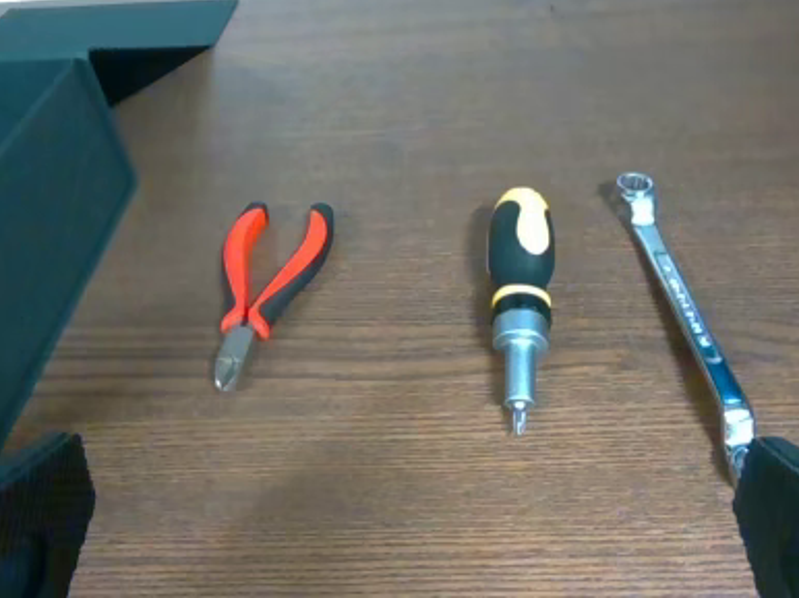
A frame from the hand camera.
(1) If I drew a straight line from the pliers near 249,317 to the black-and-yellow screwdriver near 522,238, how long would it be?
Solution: 123 millimeters
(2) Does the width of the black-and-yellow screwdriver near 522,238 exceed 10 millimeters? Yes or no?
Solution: Yes
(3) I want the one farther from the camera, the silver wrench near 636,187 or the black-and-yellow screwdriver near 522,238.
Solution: The silver wrench
